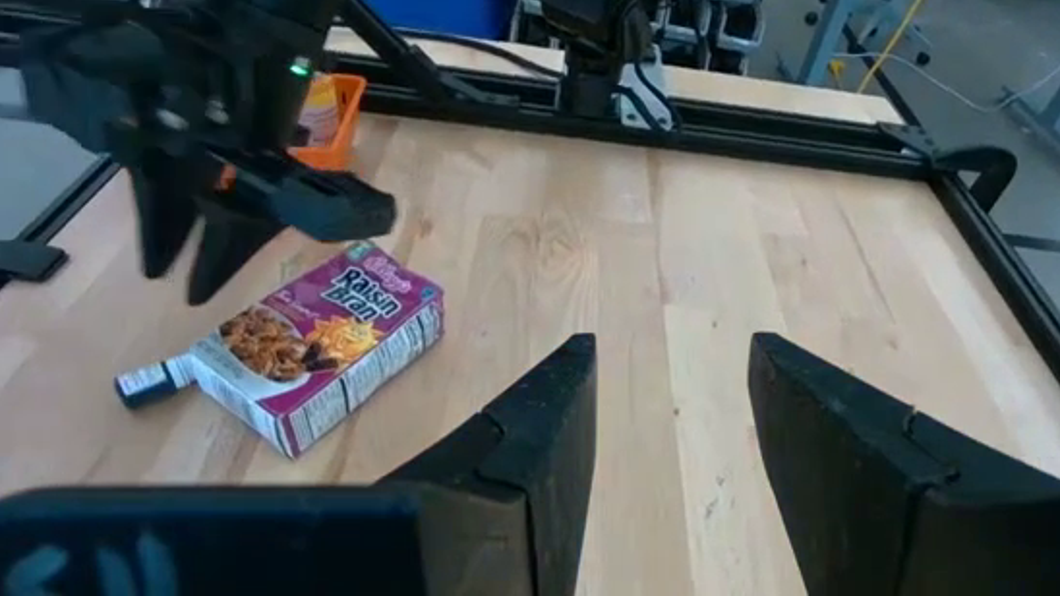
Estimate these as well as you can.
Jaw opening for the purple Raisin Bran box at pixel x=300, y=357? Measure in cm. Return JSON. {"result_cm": 8.0}
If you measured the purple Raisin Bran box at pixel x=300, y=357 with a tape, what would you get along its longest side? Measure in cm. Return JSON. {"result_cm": 11.8}
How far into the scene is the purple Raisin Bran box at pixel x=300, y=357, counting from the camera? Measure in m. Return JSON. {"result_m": 0.330}
